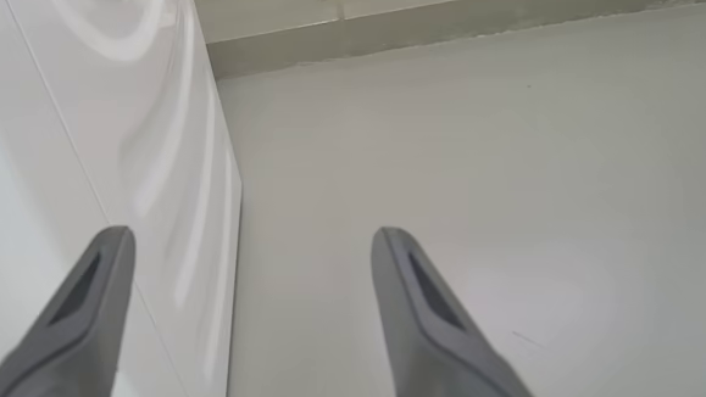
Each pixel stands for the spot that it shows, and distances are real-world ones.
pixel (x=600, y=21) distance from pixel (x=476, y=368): 1152 mm
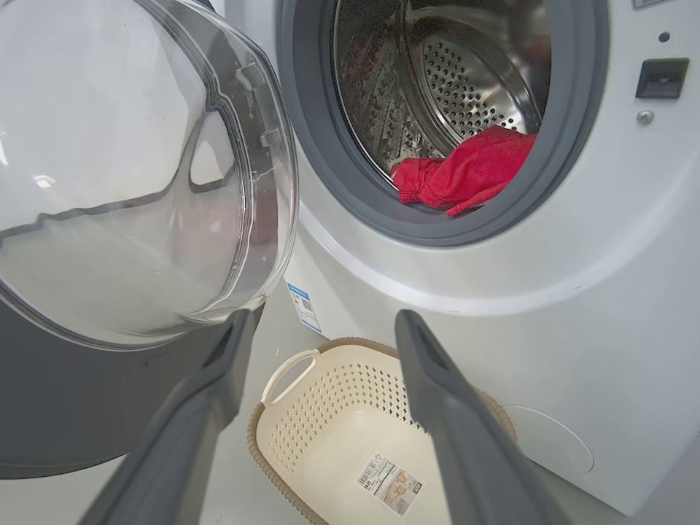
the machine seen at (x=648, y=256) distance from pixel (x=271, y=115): 321 mm
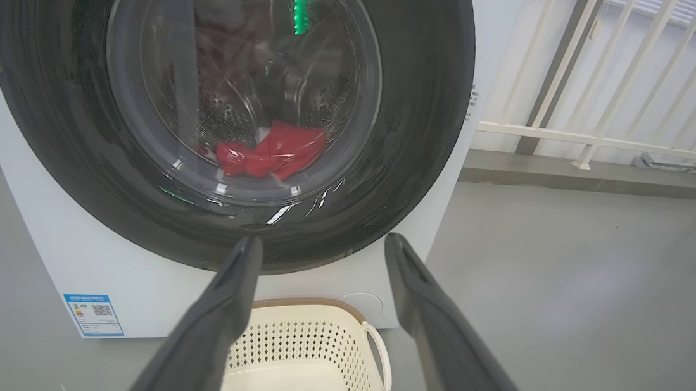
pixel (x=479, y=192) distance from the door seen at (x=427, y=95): 1100 mm
